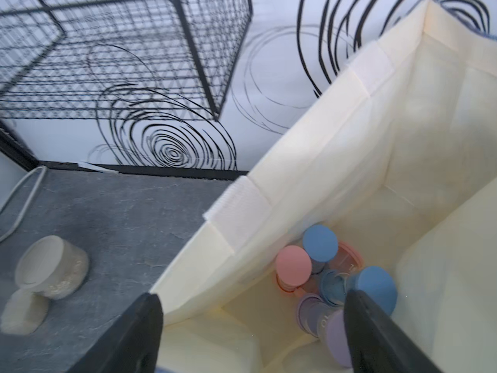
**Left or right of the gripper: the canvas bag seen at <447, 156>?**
right

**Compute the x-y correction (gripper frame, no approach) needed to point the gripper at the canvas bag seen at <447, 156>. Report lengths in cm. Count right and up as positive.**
(22.8, -5.1)

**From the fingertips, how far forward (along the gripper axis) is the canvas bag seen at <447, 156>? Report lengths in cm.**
21.4

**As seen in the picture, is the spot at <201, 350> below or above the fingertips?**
below

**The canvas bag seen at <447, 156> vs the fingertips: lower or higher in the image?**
higher

